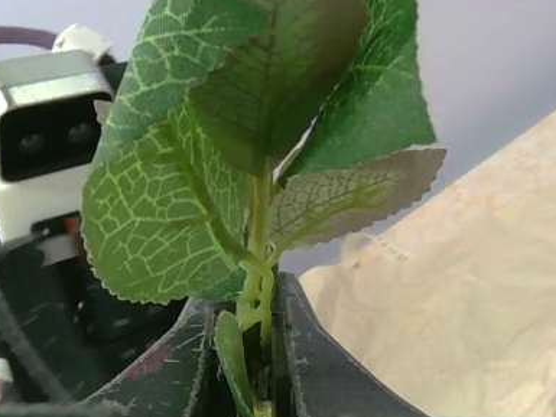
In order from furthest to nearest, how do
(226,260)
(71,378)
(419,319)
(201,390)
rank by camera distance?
(419,319) → (71,378) → (226,260) → (201,390)

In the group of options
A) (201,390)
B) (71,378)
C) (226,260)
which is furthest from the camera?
(71,378)

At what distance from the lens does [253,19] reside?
88 millimetres

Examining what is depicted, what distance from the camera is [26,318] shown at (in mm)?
204

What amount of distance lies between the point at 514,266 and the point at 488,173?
0.158 metres

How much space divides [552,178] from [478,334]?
202 mm

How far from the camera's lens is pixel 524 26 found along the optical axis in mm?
747

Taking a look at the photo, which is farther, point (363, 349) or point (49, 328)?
point (363, 349)

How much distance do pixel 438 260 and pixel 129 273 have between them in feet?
2.004

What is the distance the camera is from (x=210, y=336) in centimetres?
10.1

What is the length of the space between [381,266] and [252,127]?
0.651 meters

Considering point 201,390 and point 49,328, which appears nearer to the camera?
point 201,390

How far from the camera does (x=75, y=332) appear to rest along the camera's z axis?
0.209 m

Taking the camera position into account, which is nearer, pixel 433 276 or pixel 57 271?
pixel 57 271

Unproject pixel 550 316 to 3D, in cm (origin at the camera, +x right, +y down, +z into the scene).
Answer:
(23.6, 9.4, 54.2)

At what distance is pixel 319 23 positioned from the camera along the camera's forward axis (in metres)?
0.091

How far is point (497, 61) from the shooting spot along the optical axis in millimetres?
761

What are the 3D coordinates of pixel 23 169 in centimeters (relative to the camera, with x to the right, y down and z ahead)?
(-9.0, -1.4, 22.0)

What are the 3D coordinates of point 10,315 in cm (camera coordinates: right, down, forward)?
(-8.7, 3.5, 20.3)

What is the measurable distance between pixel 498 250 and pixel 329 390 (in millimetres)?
597

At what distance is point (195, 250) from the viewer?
0.336ft

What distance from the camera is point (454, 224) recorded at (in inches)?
27.78
